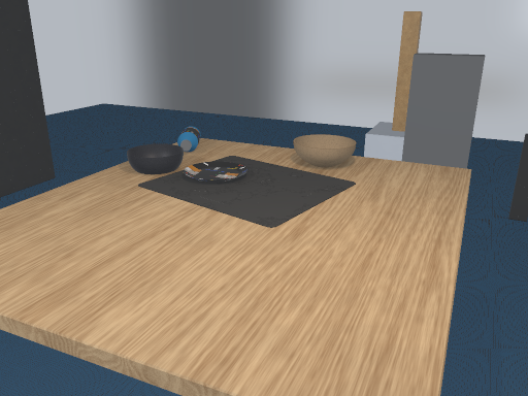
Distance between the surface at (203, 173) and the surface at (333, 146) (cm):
37.9 cm
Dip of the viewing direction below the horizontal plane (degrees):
20°
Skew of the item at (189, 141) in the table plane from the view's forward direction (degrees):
1°
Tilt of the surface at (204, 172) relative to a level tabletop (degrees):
2°
